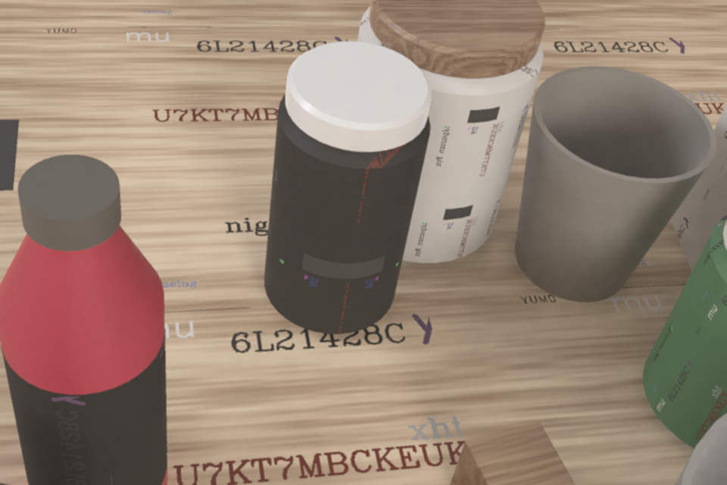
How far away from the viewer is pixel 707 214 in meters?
0.549

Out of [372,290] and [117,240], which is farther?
[372,290]

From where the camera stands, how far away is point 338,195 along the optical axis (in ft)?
1.409

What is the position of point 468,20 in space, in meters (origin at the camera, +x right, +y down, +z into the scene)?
(0.048, -0.102, 0.467)

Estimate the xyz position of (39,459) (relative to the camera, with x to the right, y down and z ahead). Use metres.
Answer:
(-0.119, 0.080, 0.372)

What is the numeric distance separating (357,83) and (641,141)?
0.613 feet

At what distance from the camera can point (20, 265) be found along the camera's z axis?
322 millimetres

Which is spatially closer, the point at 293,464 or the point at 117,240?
the point at 117,240

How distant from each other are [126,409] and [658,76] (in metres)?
0.482

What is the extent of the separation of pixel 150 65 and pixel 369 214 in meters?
0.260

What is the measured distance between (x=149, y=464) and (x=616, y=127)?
302mm

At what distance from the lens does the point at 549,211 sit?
1.642 feet

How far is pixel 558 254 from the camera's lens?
515 mm

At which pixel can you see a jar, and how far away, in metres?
[466, 108], 0.465 metres

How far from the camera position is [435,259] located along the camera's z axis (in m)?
0.535

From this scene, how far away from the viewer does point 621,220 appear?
0.482 meters

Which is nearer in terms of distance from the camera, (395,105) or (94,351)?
(94,351)

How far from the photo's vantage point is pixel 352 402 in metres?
0.473
